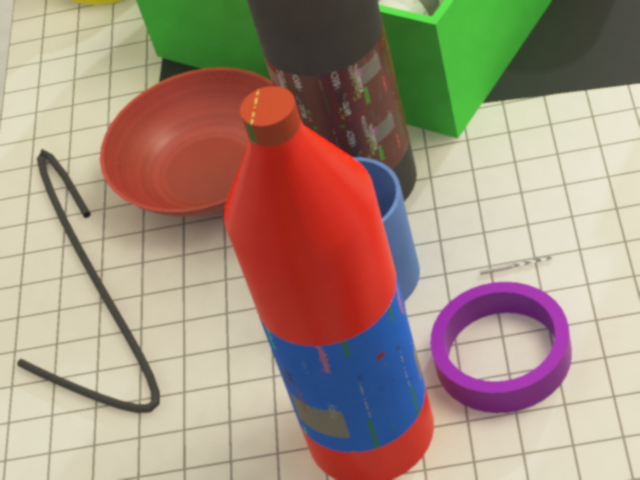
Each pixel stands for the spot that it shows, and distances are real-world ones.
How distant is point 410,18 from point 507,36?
13.4 centimetres

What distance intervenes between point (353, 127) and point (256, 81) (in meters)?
0.17

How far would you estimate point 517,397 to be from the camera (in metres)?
1.04

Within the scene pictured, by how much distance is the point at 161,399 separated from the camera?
1117mm

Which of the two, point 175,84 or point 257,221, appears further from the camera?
point 175,84

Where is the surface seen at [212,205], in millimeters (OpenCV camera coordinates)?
(-81, -26, 1177)

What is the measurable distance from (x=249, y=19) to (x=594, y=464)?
469 millimetres

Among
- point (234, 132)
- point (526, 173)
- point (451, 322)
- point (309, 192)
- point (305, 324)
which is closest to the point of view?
point (309, 192)

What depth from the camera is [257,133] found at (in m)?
0.83

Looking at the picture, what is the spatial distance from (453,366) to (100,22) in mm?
544

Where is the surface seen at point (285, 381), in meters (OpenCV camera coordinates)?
(-0.022, 0.089, 0.982)

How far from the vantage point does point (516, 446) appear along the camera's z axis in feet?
3.38

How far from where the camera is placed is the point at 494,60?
1.25 m

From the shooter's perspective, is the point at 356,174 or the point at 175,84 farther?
the point at 175,84

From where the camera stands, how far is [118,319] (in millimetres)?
1167

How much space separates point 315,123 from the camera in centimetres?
111.4

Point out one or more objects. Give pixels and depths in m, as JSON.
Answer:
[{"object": "bottle", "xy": [327, 295], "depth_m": 0.887}]

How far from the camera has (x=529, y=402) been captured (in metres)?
1.04
